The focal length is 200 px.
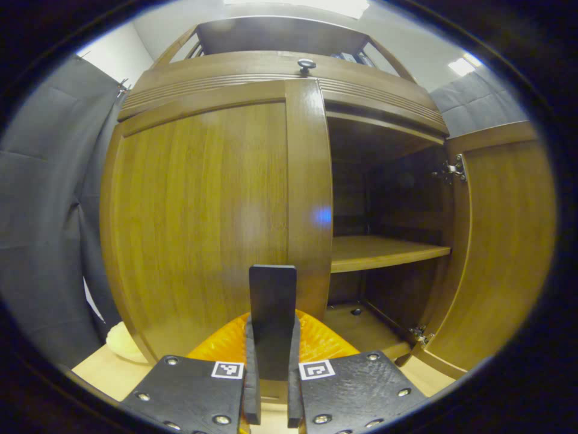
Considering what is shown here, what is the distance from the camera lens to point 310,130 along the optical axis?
149mm

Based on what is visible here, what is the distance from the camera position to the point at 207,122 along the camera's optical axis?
0.152 meters

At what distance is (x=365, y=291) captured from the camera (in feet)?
1.931

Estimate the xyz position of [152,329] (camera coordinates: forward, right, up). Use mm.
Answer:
(163, -173, -169)

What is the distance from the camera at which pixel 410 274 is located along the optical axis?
0.385 metres

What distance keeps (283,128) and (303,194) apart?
0.224 feet

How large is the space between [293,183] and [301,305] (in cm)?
11.6

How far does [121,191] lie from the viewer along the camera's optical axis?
158 mm

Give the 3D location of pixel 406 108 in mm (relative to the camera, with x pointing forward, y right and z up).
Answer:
(241, 216, 215)

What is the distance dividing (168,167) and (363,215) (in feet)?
1.891

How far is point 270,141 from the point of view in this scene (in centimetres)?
15.3

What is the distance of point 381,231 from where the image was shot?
0.531m

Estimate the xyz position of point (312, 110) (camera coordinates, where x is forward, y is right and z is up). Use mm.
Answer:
(148, 23, 108)

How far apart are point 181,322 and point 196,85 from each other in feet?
1.159

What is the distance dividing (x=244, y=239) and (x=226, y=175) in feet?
0.209

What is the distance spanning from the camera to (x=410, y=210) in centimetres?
40.4

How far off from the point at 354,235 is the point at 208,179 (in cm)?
49.6

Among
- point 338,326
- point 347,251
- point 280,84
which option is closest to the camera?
point 280,84

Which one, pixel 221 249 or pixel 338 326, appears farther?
pixel 338 326

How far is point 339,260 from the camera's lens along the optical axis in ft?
0.852

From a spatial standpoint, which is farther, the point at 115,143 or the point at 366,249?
the point at 366,249

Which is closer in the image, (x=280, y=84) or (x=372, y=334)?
(x=280, y=84)

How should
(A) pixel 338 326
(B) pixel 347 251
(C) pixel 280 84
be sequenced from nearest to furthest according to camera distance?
(C) pixel 280 84 < (B) pixel 347 251 < (A) pixel 338 326
